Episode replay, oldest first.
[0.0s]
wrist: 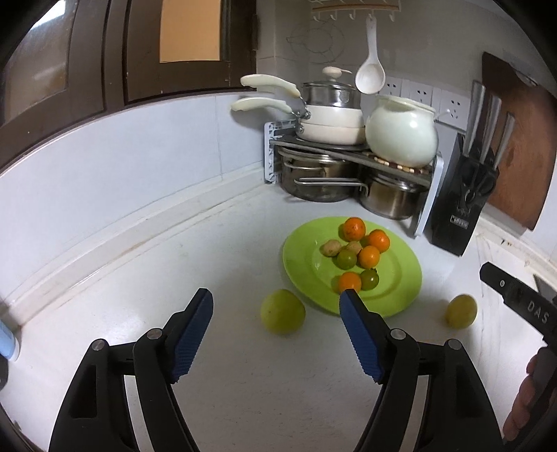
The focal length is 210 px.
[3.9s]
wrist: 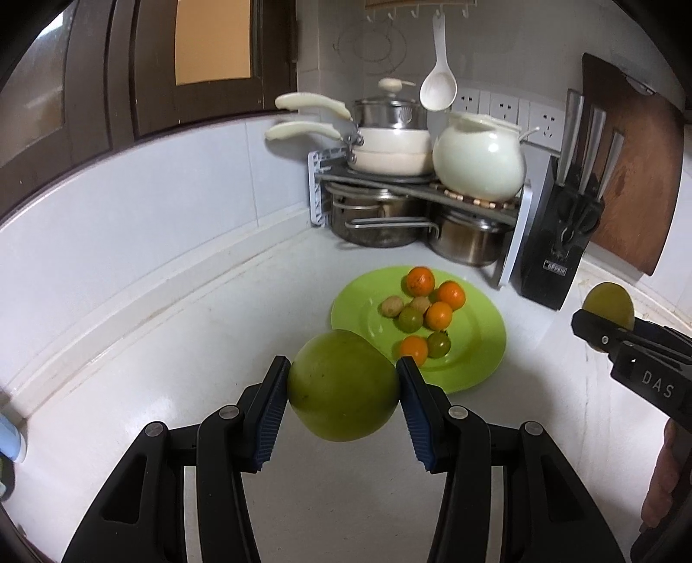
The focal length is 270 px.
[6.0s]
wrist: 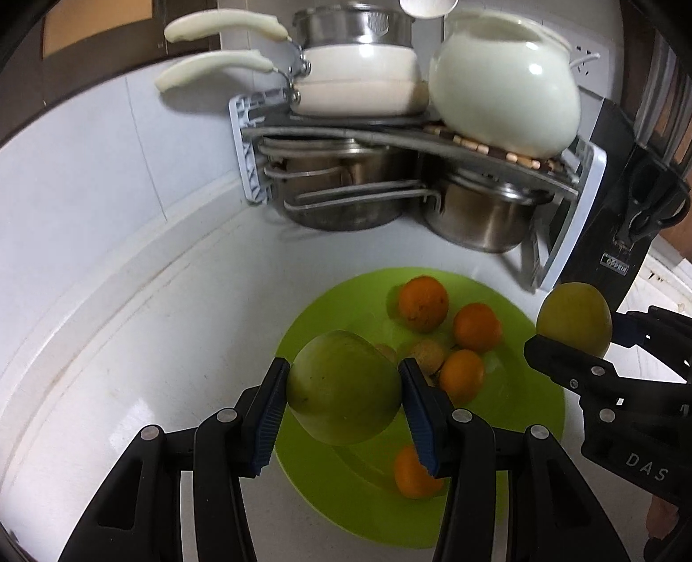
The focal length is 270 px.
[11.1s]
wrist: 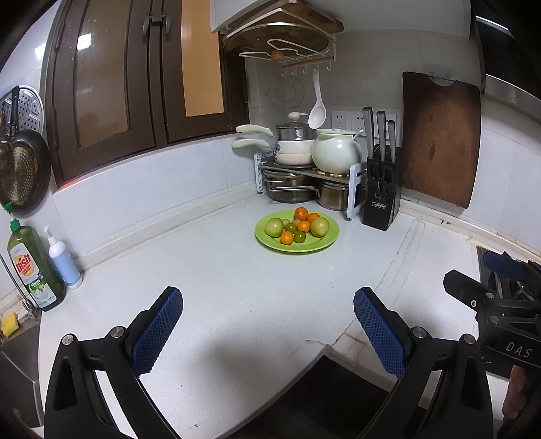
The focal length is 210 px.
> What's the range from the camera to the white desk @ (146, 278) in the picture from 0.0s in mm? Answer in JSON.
{"estimate_mm": 286}
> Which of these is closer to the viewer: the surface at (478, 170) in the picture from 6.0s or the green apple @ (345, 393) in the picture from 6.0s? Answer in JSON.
{"estimate": "green apple @ (345, 393) in the picture from 6.0s"}
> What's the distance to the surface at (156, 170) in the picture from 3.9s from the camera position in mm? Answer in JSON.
{"estimate_mm": 274}
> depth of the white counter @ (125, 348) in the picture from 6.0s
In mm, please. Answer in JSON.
{"estimate_mm": 202}
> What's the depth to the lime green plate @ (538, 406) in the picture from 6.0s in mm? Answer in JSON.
{"estimate_mm": 146}
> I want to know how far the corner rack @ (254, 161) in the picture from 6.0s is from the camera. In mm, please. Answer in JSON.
{"estimate_mm": 326}
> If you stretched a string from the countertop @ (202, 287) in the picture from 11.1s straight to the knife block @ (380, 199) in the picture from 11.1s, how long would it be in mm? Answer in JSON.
{"estimate_mm": 495}
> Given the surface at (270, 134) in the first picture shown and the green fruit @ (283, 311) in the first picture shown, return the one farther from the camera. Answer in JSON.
{"estimate": "surface at (270, 134) in the first picture shown"}
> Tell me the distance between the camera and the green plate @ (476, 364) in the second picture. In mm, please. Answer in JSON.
{"estimate_mm": 255}
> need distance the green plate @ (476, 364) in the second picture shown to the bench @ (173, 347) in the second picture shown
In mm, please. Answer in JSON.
{"estimate_mm": 368}
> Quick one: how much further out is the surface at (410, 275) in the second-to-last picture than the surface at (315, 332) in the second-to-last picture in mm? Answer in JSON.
{"estimate_mm": 40}
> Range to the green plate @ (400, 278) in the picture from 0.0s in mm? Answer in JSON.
{"estimate_mm": 274}
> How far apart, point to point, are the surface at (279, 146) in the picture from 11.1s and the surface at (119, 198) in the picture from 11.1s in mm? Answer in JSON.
{"estimate_mm": 547}
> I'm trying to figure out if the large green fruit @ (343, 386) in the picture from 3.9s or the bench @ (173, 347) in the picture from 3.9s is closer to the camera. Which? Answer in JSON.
{"estimate": "large green fruit"}
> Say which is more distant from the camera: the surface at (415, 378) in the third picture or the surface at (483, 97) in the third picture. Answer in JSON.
{"estimate": "surface at (483, 97) in the third picture"}
